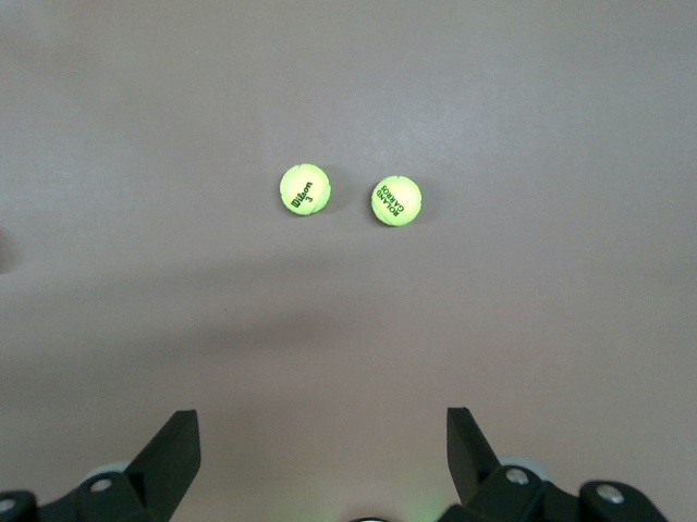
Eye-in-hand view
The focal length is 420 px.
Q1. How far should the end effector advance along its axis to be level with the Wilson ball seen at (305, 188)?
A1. It's 0.401 m.

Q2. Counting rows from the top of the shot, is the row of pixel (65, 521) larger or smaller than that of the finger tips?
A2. The row number is larger for pixel (65, 521).

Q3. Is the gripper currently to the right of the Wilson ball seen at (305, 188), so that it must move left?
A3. yes

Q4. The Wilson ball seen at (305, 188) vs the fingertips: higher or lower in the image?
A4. The Wilson ball seen at (305, 188) is higher in the image.

